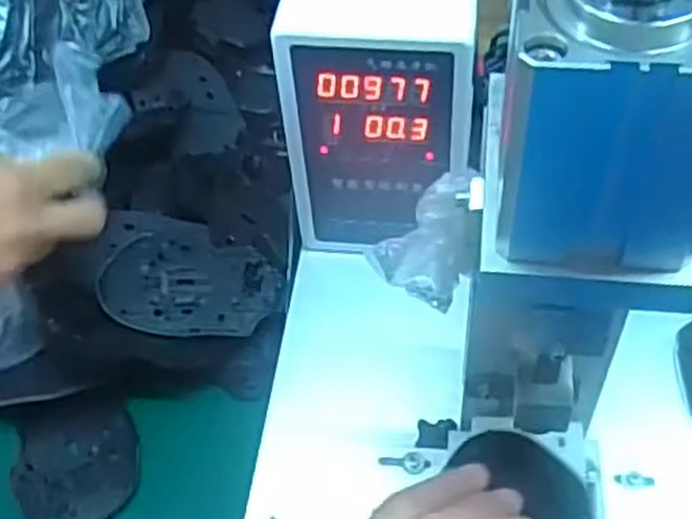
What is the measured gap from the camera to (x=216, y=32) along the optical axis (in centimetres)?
71.8

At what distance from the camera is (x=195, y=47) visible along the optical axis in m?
0.708

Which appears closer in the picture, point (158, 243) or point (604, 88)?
point (604, 88)

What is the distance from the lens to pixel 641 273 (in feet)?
0.856

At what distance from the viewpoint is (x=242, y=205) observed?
0.617 metres

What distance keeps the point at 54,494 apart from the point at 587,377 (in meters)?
0.317

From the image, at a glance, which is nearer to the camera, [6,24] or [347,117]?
[347,117]

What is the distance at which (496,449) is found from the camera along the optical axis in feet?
1.397

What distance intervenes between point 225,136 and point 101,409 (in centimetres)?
23.7

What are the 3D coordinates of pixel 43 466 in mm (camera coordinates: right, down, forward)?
(-183, 126, 516)

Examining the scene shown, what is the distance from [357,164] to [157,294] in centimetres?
15.4

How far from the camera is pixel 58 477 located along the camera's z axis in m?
0.510

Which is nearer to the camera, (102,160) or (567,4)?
(567,4)

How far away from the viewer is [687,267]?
0.254 meters

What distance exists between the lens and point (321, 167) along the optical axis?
0.515 meters

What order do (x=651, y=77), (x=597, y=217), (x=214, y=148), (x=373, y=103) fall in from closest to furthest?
1. (x=651, y=77)
2. (x=597, y=217)
3. (x=373, y=103)
4. (x=214, y=148)

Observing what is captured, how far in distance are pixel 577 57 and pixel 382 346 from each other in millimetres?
358

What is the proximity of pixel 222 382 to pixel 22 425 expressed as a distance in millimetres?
128

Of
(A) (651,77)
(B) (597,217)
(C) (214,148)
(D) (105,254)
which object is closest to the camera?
(A) (651,77)

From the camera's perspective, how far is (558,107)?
21.2 centimetres

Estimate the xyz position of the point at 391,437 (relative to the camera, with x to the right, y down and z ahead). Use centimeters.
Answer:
(2.6, 10.5, 48.8)

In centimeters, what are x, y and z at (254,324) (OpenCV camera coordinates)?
(-5.9, 4.2, 54.4)

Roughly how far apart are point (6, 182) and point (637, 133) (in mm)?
307
